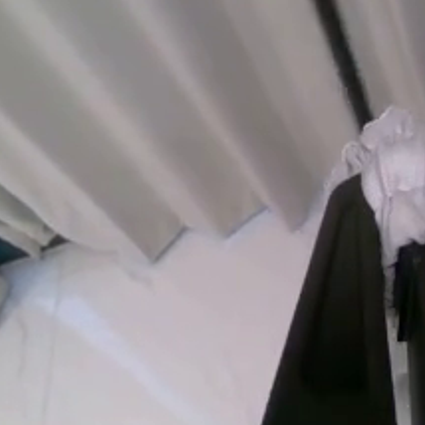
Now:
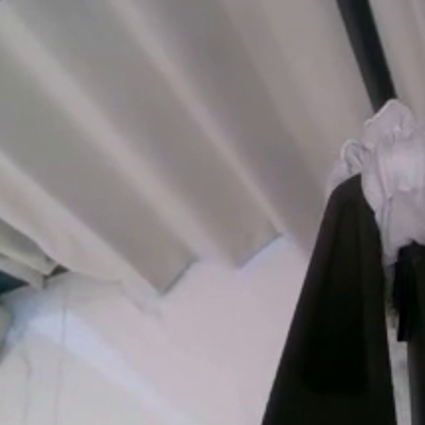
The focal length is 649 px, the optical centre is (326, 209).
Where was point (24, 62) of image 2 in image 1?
[29, 32]
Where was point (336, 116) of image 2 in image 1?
[321, 99]
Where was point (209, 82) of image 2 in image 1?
[199, 54]
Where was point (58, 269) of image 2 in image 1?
[56, 239]
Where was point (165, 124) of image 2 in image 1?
[159, 94]
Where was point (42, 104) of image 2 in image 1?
[45, 72]
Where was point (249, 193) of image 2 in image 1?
[236, 165]
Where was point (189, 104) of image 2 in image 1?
[181, 75]
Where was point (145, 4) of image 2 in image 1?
out of view
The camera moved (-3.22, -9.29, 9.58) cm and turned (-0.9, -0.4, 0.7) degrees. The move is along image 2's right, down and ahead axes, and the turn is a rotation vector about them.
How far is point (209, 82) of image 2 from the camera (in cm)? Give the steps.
Same point in image 1: (199, 54)
Lens distortion: small
Without the rotation = (199, 54) rotated by (0.9, 0.4, -0.7) degrees = (201, 45)
Disparity in y = 45 - 82 = -37 px
Pixels from centre = 45 - 209 = -164 px
Depth = (focal length * move down - pixels from centre * move ahead) / disparity = (649 * (-9.29) - (-164) * 9.58) / (-37) = (-6029.21 - (-1571.12)) / (-37) = -4458.09 / (-37) = 120.5 cm
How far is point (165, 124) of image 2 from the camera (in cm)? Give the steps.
Same point in image 1: (159, 94)
Lens distortion: small
Without the rotation = (159, 94) rotated by (0.9, 0.4, -0.7) degrees = (162, 86)
Disparity in y = 86 - 124 = -38 px
Pixels from centre = 86 - 209 = -123 px
Depth = (focal length * move down - pixels from centre * move ahead) / disparity = (649 * (-9.29) - (-123) * 9.58) / (-38) = (-6029.21 - (-1178.34)) / (-38) = -4850.87 / (-38) = 127.7 cm
